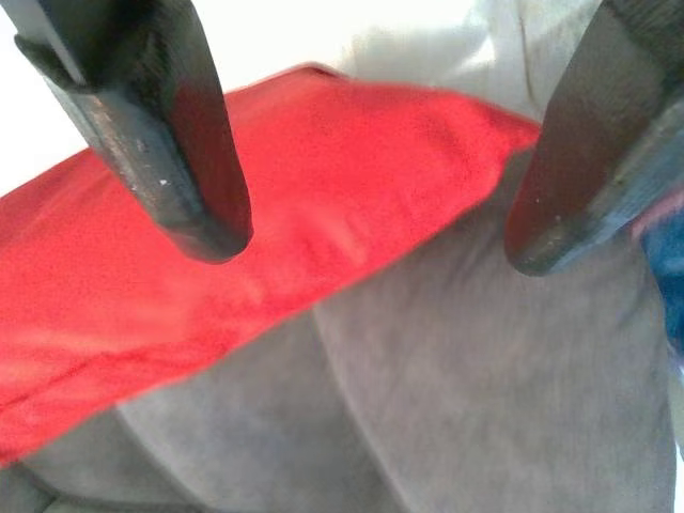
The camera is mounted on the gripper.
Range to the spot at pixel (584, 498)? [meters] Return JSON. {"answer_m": 0.310}
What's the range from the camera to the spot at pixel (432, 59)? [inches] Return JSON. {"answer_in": 27.5}
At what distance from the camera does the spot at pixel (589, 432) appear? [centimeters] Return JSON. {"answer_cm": 28.1}
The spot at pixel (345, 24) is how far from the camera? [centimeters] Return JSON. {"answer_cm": 70.5}
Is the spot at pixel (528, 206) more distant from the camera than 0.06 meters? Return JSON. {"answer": true}
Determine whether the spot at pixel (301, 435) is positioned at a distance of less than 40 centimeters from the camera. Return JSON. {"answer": false}
